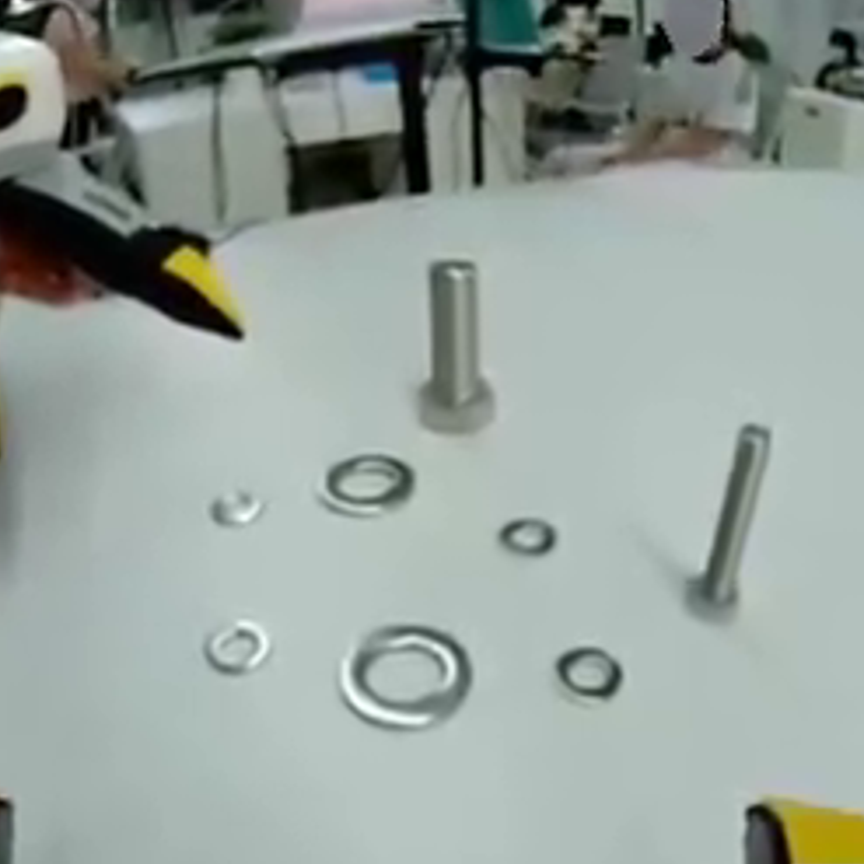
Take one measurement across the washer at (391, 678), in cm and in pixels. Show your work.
Physical size ≈ 3.6 cm
Edges: (341, 678), (470, 678)
Size in pixels = 470 − 341 = 129 px
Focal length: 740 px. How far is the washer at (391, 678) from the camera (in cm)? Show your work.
Distance = focal length × physical size / size in pixels = 740 × 3.6 / 129 = 20.7 cm
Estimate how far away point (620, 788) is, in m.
0.162
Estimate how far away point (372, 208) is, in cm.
65.2
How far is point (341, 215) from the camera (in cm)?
63.6
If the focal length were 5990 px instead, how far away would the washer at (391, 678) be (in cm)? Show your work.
Distance = focal length × physical size / size in pixels = 5990 × 3.6 / 129 = 167.2 cm
